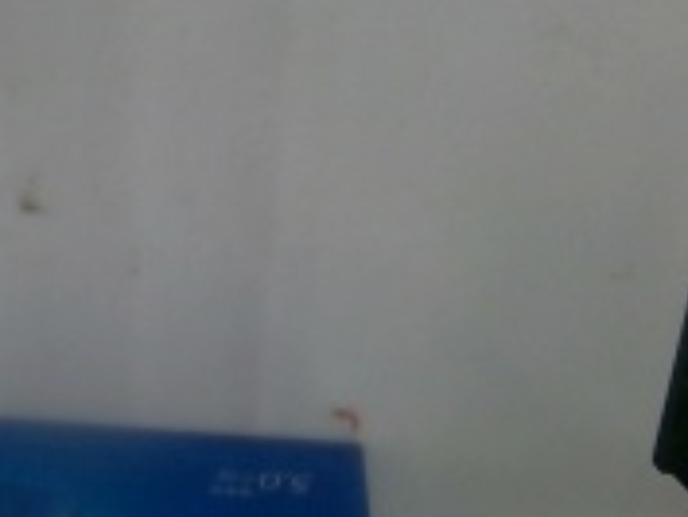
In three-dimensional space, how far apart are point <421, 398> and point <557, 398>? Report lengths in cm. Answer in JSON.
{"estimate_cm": 4}

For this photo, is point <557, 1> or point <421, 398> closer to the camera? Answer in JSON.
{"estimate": "point <557, 1>"}

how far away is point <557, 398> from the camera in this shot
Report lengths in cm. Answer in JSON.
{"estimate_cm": 31}

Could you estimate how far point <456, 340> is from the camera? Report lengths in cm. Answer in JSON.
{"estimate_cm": 30}

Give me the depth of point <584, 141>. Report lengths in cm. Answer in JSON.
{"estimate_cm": 28}

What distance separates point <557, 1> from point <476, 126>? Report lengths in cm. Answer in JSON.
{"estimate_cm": 4}

